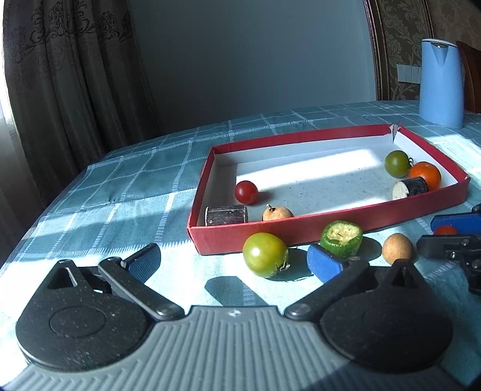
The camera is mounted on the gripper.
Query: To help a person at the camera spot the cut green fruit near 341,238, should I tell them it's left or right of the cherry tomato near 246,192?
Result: Right.
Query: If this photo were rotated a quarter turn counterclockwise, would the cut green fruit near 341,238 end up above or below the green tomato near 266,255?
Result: Above.
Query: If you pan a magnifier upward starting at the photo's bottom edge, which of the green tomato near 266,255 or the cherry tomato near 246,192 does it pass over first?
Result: The green tomato.
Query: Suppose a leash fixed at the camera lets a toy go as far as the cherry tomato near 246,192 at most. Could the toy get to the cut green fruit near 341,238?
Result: Yes.
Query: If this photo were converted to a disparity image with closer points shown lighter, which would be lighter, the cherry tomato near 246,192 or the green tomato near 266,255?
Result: The green tomato.
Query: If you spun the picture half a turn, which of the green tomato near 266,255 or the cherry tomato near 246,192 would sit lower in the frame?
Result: The cherry tomato.
